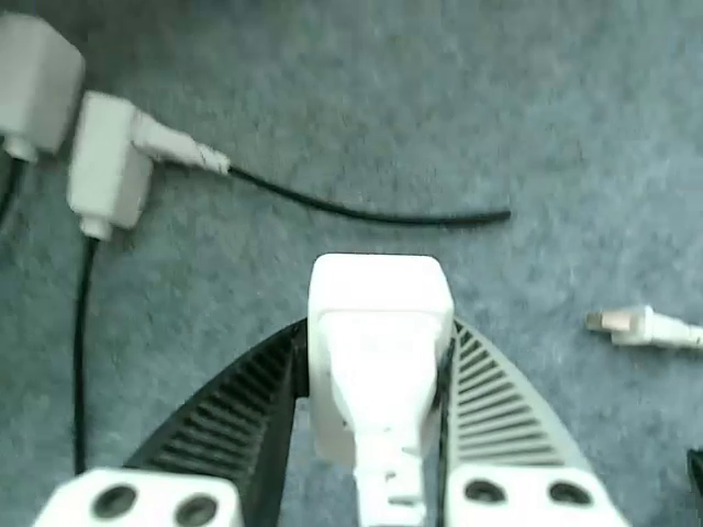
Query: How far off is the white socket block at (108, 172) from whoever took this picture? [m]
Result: The camera is 0.207 meters from the white socket block at (108, 172).
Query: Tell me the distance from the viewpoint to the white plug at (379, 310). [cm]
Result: 11.1 centimeters from the camera.
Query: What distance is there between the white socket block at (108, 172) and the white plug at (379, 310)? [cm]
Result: 15.2 centimeters
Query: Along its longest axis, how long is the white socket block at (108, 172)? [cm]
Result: Probably 5.9 centimeters.
